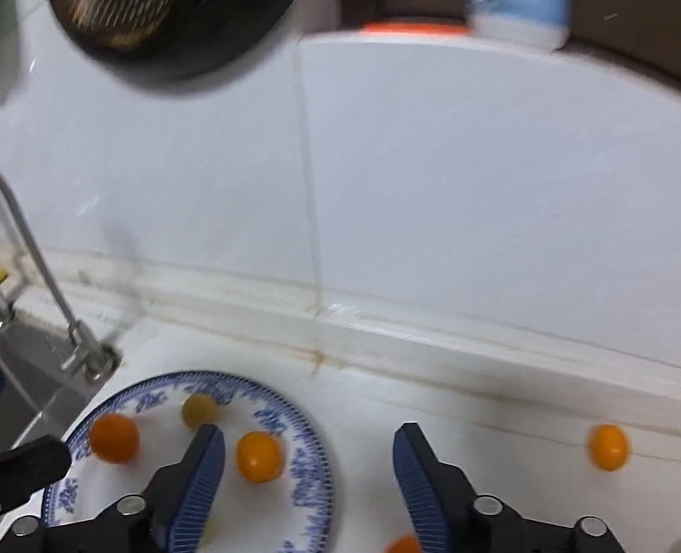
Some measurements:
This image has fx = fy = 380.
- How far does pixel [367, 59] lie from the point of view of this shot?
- The range from the camera to pixel [367, 59] is 7.4 inches.
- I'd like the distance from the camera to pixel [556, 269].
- Looking through the camera, pixel [556, 269] is about 8.7 inches away.
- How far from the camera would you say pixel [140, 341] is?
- The range from the camera to pixel [140, 341] is 13.6 inches.
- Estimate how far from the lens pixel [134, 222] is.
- From the lens, pixel [134, 222] is about 12.8 inches away.
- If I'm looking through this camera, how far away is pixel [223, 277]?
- In this image, the depth of pixel [223, 277] is roughly 12.9 inches.
